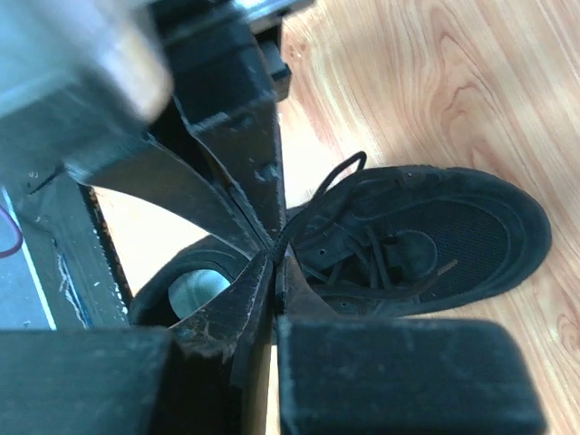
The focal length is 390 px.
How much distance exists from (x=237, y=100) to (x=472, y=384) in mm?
73

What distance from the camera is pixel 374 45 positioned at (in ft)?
0.970

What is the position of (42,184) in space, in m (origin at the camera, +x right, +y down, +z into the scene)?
(-0.299, -0.040, 0.466)

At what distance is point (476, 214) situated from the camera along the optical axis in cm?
21.8

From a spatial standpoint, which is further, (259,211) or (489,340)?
(259,211)

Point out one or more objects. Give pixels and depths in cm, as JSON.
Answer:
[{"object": "shoe", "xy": [455, 231], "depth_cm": 21.9}]

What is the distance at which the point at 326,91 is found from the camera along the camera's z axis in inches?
12.35

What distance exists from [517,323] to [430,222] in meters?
0.111

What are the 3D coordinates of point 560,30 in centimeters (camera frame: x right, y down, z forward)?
(17.4, -12.0, 24.6)

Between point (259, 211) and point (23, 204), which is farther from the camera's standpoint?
point (23, 204)

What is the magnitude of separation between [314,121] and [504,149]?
0.142 meters

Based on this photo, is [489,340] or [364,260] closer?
[489,340]

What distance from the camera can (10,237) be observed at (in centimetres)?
50.2

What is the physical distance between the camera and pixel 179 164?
101 millimetres

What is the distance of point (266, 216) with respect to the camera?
0.458 feet

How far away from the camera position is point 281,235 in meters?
0.151

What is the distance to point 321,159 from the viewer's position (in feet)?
1.047

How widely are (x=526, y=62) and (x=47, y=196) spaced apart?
19.69 inches
